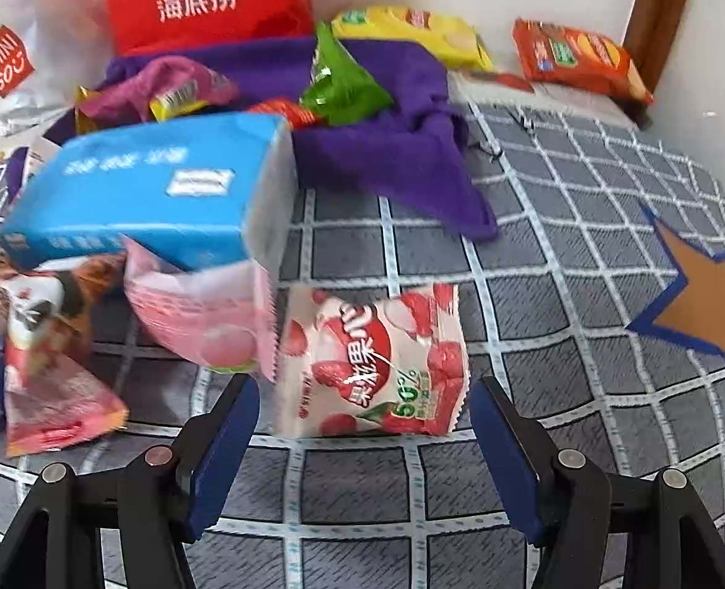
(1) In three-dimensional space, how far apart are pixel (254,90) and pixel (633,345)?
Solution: The distance is about 13.7 in.
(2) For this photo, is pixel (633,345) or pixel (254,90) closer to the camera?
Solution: Pixel (633,345), it seems.
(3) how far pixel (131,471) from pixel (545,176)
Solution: 10.8 in
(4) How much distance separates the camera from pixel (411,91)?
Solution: It's roughly 10.1 in from the lens.
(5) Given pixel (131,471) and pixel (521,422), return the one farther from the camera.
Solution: That's pixel (521,422).
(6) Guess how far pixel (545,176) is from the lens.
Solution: Close to 9.3 in.
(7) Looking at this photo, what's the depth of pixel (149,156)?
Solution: Somewhere near 6.1 in.
